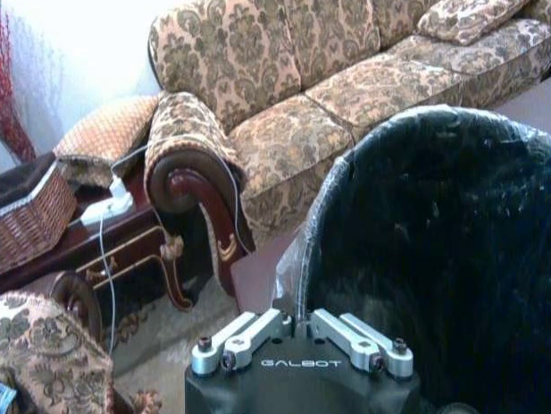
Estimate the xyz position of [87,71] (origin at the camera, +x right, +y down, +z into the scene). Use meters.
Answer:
(-1.089, -0.587, 1.682)

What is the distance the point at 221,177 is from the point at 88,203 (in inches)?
26.62

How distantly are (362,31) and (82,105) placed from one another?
1.696m

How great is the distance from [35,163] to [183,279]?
76.0 centimetres

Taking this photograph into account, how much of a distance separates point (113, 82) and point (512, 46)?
2.116 metres

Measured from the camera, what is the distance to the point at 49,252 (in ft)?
3.903

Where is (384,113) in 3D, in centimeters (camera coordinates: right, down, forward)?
(47.8, -30.9, 127.1)

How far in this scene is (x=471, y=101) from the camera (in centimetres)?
135.3

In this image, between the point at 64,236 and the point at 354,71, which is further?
the point at 354,71

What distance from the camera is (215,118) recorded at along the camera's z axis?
159.1cm

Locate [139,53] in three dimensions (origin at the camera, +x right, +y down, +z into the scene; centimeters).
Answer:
(-80.8, -68.6, 172.7)

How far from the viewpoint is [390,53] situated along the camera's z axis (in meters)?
1.729

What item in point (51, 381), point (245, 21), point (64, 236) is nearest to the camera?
point (51, 381)

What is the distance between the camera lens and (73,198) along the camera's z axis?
1.374m

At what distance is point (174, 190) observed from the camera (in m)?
1.137

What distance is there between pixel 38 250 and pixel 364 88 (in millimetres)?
1543

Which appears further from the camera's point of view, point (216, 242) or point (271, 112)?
point (271, 112)

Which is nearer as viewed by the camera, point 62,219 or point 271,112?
point 62,219

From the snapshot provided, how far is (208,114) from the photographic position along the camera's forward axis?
151.1 centimetres

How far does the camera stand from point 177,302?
1.454 metres

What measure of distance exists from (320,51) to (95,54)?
4.250 ft

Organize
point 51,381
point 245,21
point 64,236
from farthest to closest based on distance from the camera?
point 245,21
point 64,236
point 51,381

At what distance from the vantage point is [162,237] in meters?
1.285
